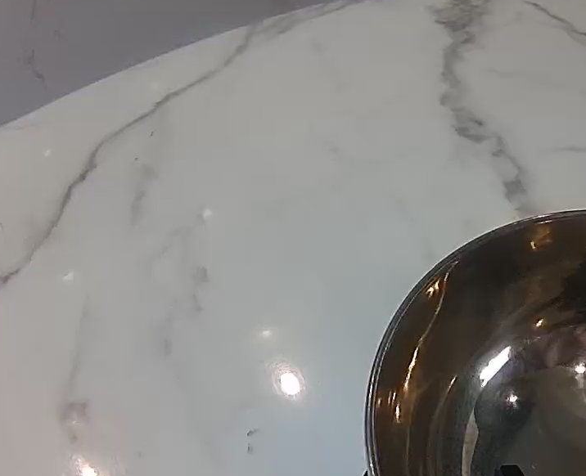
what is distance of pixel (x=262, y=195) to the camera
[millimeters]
299 millimeters
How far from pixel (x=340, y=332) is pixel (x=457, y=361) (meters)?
0.088 meters
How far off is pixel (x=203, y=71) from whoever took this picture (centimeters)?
40.8 centimeters
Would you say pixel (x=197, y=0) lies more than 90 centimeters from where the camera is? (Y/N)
Y
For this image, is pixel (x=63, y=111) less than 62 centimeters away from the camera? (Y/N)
Y
